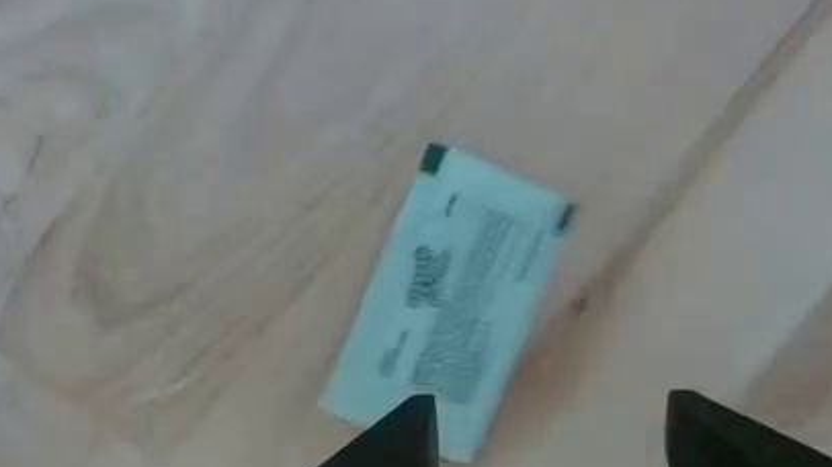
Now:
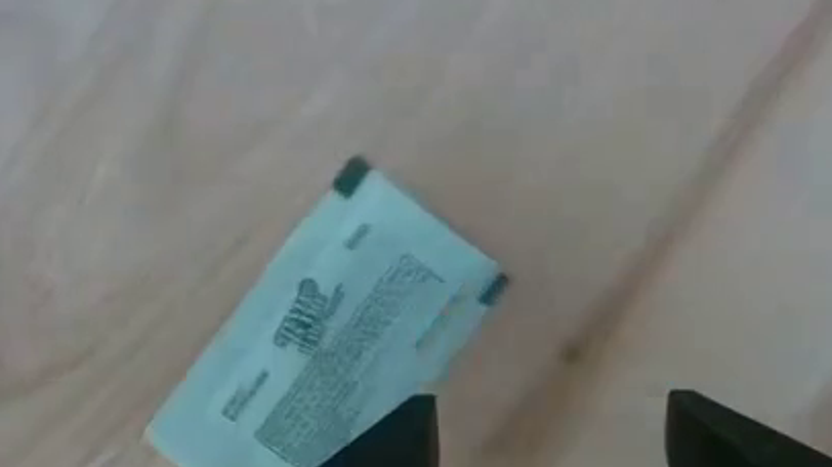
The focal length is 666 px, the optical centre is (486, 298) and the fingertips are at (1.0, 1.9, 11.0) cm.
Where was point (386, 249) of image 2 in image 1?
[474, 209]
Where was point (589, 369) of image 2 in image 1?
[604, 314]
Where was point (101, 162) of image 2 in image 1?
[208, 130]
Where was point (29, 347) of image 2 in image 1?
[138, 280]
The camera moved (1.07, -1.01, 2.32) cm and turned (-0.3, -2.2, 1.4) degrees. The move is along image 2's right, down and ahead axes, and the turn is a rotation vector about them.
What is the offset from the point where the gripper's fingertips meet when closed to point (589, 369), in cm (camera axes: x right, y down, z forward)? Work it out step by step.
Same point in image 1: (604, 314)
Lens distortion: small
Without the rotation = (604, 314) rotated by (0.3, 2.2, -1.4) degrees = (631, 307)
Parallax in y = 307 - 369 = -62 px
Pixels from centre = 307 - 298 = 9 px
Depth = (focal length * move down - pixels from centre * move ahead) / parallax = (666 * (-1.01) - 9 * 2.32) / (-62) = (-672.66 - 20.88) / (-62) = -693.54 / (-62) = 11.2 cm
Right of the camera = (x - centre x) * depth / focal length = (589 - 486) * 11.2 / 666 = 1.7 cm
Down from the camera = (y - centre y) * depth / focal length = (369 - 298) * 11.2 / 666 = 1.2 cm
Offset = (right, down, depth) - fingertips = (1.7, 1.2, 11.2) - (1.0, 1.9, 11.0) = (0.7, -0.7, 0.2) cm
Between the fingers? yes
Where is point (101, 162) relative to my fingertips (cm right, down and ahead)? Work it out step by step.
Same point in image 1: (208, 130)
Lens distortion: small
Without the rotation = (208, 130) rotated by (0.3, 2.2, -1.4) degrees = (233, 135)
Parallax in x = 233 - 101 = 132 px
Pixels from centre = 233 - 486 = -253 px
Depth = (focal length * move right - pixels from centre * move ahead) / parallax = (666 * 1.07 - (-253) * 2.32) / 132 = (712.62 - (-586.96)) / 132 = 1299.58 / 132 = 9.8 cm
Right of the camera = (x - centre x) * depth / focal length = (101 - 486) * 9.8 / 666 = -5.7 cm
Down from the camera = (y - centre y) * depth / focal length = (162 - 298) * 9.8 / 666 = -2.0 cm
Offset = (right, down, depth) - fingertips = (-5.7, -2.0, 9.8) - (1.0, 1.9, 11.0) = (-6.7, -3.9, -1.2) cm
Between the fingers? no
